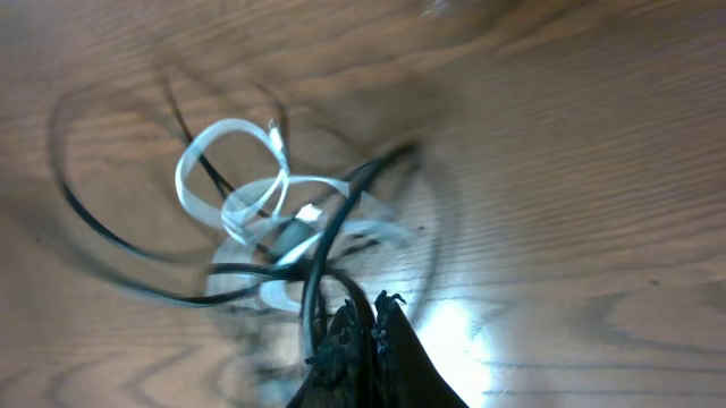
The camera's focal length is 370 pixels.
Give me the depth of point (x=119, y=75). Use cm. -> about 32.0 centimeters
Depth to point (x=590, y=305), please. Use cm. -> about 26.2 centimeters
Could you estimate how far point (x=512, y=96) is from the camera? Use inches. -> about 9.9 inches
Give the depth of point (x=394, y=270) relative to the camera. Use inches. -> about 11.4 inches
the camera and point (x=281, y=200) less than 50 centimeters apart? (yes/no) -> yes
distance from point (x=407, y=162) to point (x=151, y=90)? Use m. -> about 0.230 meters
